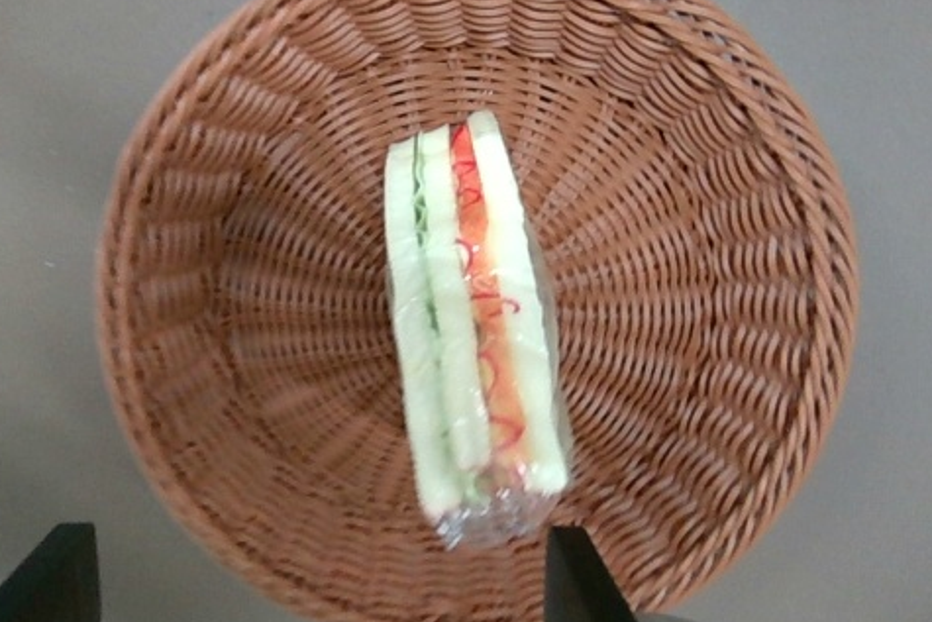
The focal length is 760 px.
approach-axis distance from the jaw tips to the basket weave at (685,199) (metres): 0.17
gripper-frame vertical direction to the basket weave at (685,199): up
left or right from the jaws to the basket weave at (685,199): right
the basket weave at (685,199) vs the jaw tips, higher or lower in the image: higher
